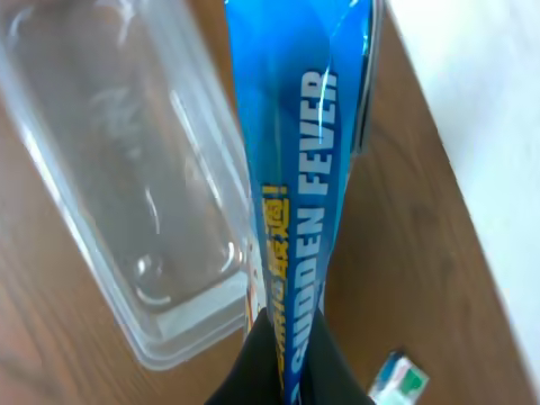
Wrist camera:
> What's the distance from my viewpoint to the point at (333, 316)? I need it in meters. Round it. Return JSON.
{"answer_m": 0.43}
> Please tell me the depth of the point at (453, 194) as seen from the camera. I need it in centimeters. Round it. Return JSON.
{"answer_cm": 52}
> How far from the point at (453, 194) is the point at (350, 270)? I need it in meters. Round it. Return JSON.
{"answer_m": 0.21}
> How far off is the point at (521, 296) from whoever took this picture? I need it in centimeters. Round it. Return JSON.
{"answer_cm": 52}
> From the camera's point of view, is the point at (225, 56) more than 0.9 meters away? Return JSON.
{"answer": false}
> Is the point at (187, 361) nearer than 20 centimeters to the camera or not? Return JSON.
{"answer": false}
